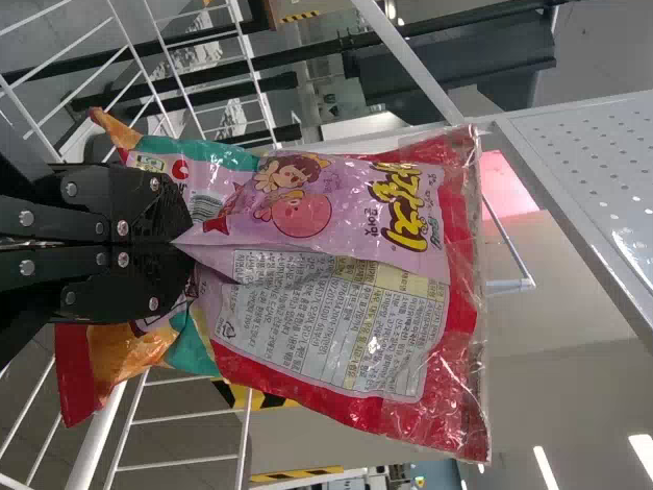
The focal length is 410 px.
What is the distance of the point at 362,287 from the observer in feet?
0.547

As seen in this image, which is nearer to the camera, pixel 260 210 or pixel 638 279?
pixel 260 210

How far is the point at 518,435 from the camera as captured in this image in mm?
1671

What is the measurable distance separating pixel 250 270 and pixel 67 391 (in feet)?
0.287

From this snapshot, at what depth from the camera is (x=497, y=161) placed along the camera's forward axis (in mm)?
2117

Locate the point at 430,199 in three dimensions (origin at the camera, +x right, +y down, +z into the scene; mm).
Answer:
(50, -22, 197)

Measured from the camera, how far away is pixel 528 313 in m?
1.391

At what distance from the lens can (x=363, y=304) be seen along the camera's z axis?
0.166 meters

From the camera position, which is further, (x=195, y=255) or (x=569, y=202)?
(x=569, y=202)

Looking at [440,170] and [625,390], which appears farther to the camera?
[625,390]

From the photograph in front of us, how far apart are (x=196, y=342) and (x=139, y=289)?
0.048 m

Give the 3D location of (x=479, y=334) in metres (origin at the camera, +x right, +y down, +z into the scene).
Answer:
(0.068, 0.040, 0.183)

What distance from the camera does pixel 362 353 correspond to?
0.167 meters

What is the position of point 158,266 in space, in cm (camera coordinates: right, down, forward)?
(-6.3, 0.8, 15.4)

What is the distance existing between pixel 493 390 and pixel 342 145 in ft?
4.170

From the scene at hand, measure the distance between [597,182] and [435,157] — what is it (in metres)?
0.201

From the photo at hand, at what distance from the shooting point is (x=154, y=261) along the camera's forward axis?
5.98 inches

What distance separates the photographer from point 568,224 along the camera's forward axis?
1.032 feet

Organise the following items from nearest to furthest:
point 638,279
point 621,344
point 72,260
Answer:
point 72,260 < point 638,279 < point 621,344

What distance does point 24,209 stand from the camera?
99 millimetres

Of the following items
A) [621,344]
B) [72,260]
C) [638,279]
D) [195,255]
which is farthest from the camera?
[621,344]

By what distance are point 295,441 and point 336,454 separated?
0.222m

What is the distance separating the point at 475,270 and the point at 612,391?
165.7cm
